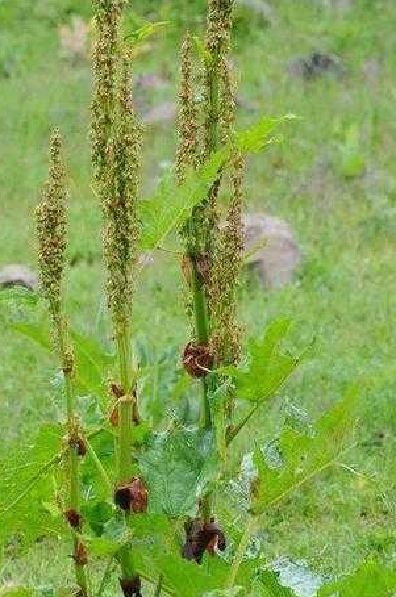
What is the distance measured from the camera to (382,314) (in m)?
6.91

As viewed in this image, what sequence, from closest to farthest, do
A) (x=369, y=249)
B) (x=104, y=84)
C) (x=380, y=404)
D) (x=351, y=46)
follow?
1. (x=104, y=84)
2. (x=380, y=404)
3. (x=369, y=249)
4. (x=351, y=46)

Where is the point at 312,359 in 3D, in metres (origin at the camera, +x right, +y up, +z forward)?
(0.48, -0.26, 6.35)

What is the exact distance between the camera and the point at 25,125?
31.9 feet

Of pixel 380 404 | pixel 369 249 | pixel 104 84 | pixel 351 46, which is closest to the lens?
pixel 104 84

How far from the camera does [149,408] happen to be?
455 centimetres

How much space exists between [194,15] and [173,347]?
6453 millimetres

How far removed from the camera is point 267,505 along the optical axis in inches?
103

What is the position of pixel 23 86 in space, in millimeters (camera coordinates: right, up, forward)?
(-1181, 1433, 10249)

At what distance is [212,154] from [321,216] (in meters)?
5.76

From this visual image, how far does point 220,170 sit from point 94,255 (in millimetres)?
5341

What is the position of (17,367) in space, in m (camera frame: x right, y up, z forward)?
(-0.76, -0.29, 6.35)

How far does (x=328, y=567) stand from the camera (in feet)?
14.8

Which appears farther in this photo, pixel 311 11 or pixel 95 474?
pixel 311 11

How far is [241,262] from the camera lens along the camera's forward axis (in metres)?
2.66

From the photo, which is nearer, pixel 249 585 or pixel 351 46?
pixel 249 585

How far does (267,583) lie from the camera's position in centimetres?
270

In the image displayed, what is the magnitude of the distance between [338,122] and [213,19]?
6778 mm

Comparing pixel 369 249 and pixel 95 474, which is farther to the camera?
pixel 369 249

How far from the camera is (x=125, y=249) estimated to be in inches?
98.5

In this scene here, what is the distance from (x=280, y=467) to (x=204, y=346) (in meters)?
0.29

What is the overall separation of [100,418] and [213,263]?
0.45 meters

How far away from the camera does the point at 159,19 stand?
10501 millimetres
